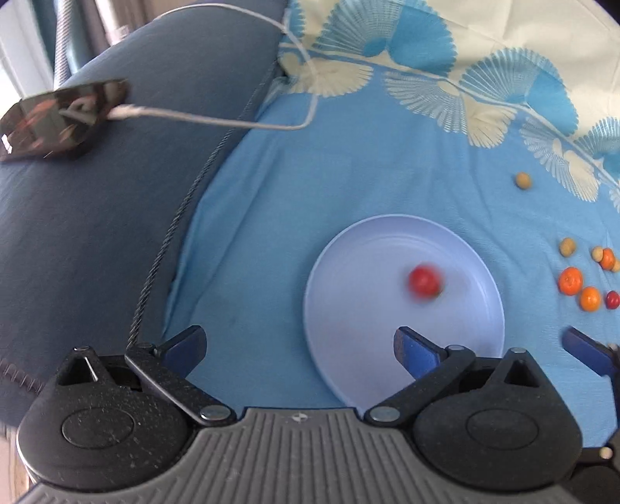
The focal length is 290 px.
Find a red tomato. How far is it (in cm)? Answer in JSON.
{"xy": [424, 281], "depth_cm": 23.8}
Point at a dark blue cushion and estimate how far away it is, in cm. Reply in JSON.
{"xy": [97, 233], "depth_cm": 15.4}
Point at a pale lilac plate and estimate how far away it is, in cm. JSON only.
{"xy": [349, 271], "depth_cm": 25.7}
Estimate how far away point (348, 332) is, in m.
0.236
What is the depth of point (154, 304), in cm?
22.3
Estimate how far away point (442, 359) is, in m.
0.089
